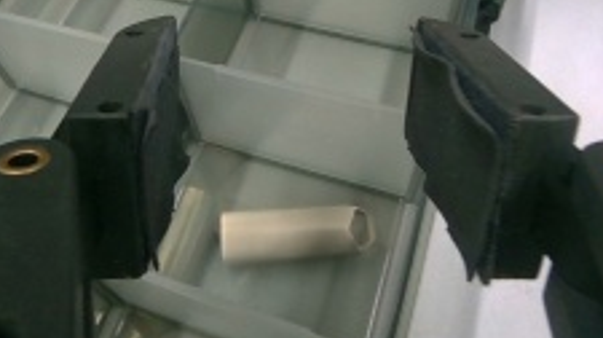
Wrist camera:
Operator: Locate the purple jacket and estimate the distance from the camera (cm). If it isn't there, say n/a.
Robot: n/a
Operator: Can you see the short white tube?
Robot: yes
